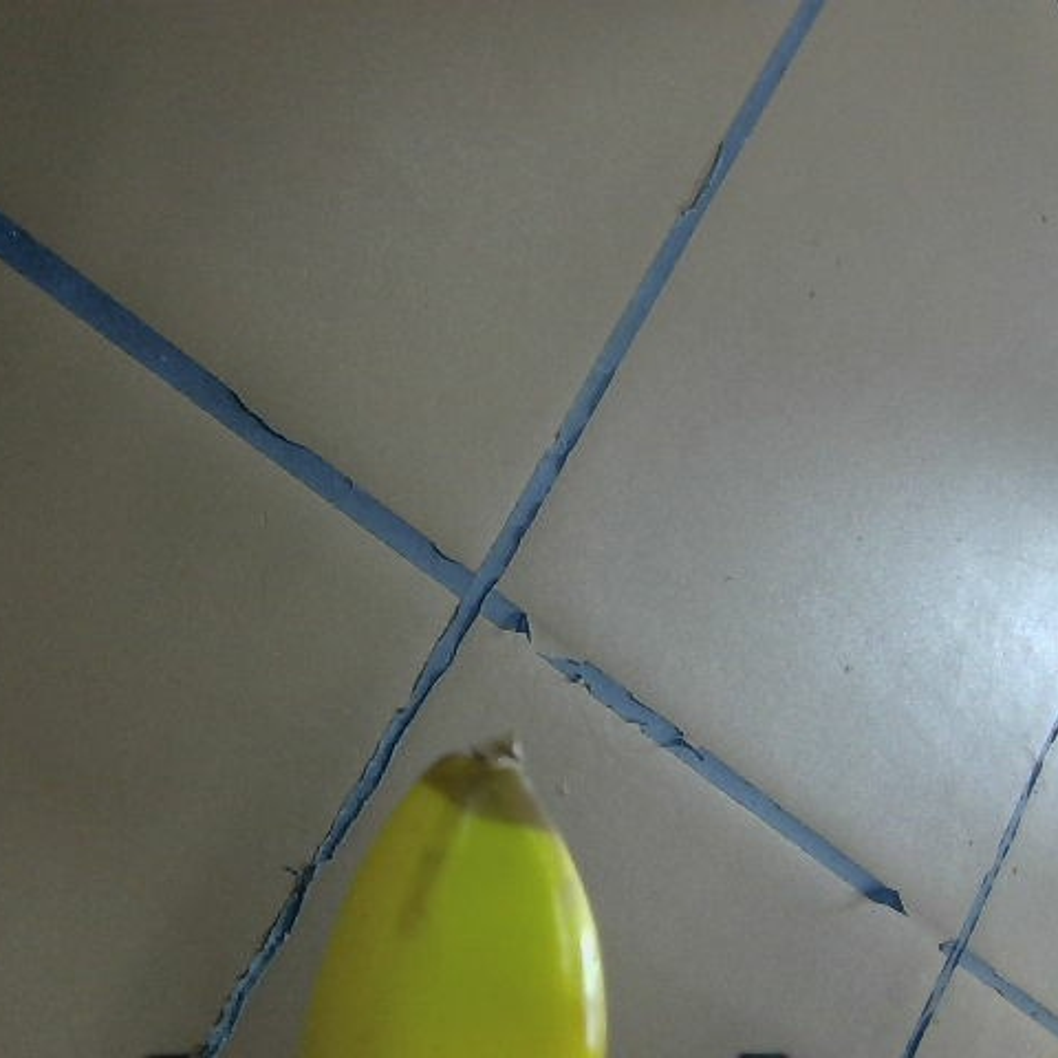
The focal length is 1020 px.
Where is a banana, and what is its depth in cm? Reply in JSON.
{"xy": [463, 948], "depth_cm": 14.7}
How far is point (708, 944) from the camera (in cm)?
44.5
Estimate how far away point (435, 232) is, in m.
0.329
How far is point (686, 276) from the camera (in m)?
0.386
